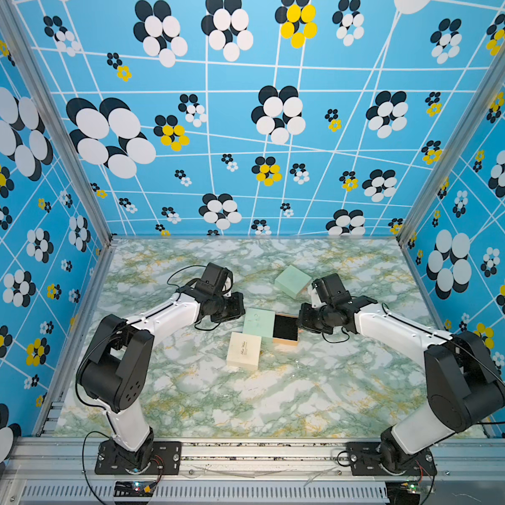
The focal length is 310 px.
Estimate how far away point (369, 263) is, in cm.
114.7
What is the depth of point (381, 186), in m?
1.09
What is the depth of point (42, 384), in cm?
86.9
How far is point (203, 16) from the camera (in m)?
0.73
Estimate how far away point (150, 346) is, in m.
0.49
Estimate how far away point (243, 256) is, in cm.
116.9
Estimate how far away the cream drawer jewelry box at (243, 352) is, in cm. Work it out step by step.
Physical span ≈ 9.3 cm
Edges: (227, 350), (259, 353)
Span in pixels = √((259 - 227)² + (353 - 350)²) = 32 px
Depth = focal length × physical span / span in pixels = 310 × 9.3 / 32 = 90.1 cm
